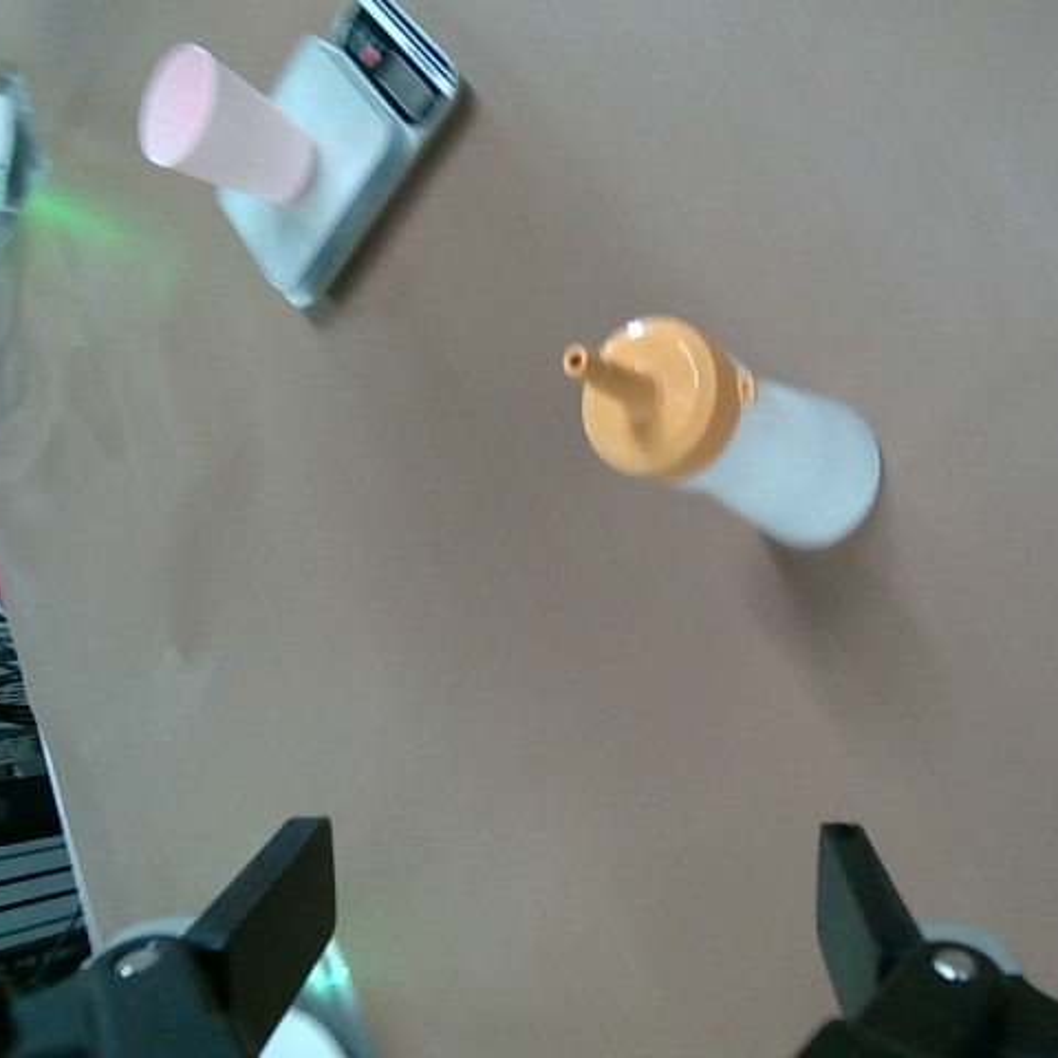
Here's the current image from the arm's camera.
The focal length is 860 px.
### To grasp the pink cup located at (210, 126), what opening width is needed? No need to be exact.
6 cm.

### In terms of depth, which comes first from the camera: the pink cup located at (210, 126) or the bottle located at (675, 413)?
The bottle.

